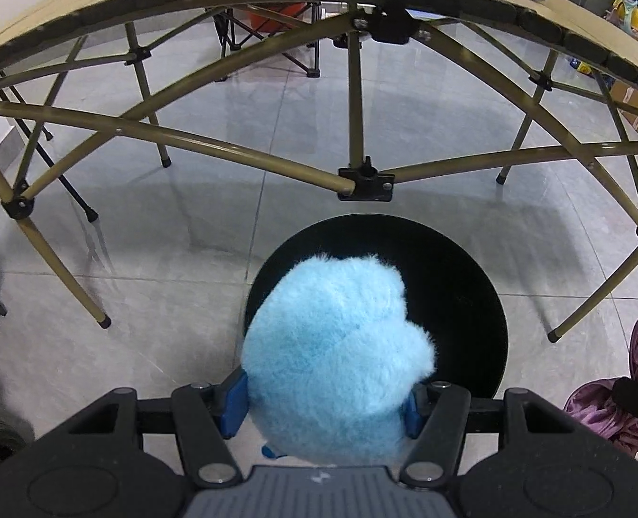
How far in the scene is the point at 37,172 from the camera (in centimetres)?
80.8

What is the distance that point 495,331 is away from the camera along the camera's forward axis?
27.5 centimetres

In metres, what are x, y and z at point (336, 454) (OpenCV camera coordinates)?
(0.006, 0.065, 0.106)

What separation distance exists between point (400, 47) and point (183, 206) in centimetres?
118.7

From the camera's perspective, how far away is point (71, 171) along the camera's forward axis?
0.793 m

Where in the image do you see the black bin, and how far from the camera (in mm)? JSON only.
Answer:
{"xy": [461, 307], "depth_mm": 326}

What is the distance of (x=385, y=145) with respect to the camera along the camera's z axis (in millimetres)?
845

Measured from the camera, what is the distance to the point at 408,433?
102 millimetres

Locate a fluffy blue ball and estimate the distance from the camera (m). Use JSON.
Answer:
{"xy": [333, 345], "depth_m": 0.112}

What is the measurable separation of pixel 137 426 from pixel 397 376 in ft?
0.257

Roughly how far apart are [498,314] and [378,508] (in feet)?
0.884

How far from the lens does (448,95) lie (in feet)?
3.448

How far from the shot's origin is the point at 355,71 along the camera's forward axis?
0.342 meters

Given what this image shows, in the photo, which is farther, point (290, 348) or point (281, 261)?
point (281, 261)

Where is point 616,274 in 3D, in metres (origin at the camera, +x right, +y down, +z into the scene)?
(0.435, 0.013, 0.383)

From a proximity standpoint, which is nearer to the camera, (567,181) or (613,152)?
(613,152)

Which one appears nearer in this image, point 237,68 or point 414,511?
point 414,511

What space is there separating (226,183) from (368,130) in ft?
1.303

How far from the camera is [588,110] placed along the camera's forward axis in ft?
3.980
